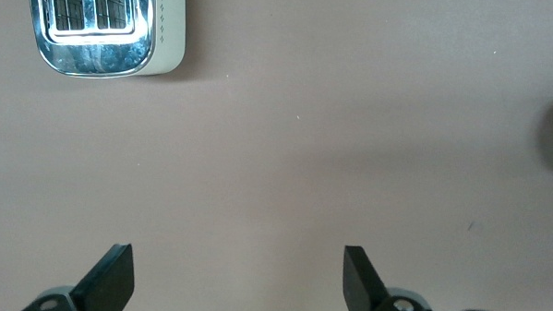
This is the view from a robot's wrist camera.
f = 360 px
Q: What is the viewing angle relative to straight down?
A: 13°
